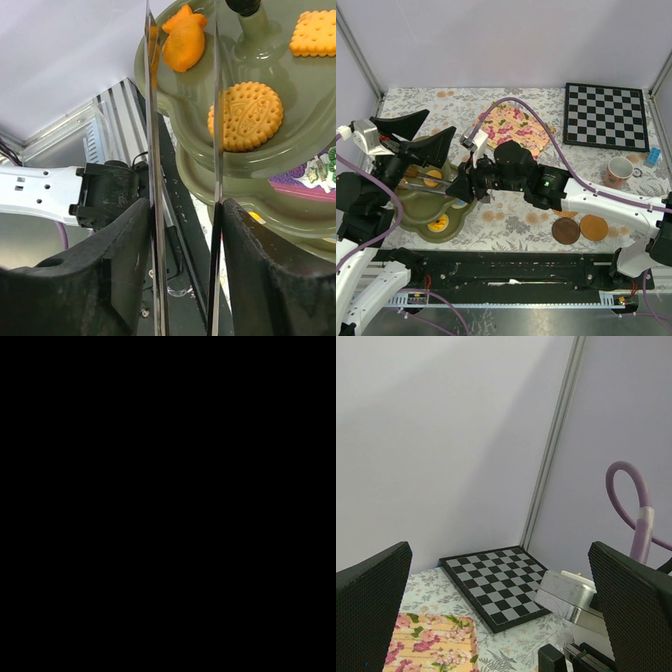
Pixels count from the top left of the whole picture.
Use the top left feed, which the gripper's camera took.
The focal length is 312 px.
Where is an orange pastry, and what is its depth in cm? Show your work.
Position in the image: (184, 41)
Opposite edges: (167, 37), (204, 40)
Span in pixels = sqrt((204 - 167)^2 + (40 - 37)^2) = 37 px
True span: about 2.9 cm
Distance from the camera = focal length * true span / span in pixels = 312 * 2.9 / 37 = 24.5 cm
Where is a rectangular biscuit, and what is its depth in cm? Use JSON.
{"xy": [334, 30], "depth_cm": 19.0}
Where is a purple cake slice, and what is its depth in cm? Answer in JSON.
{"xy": [322, 182], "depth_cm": 23.9}
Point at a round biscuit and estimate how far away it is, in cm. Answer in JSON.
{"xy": [246, 115], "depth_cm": 19.1}
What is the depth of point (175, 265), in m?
0.44
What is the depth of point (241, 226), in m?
0.10
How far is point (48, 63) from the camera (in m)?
0.56
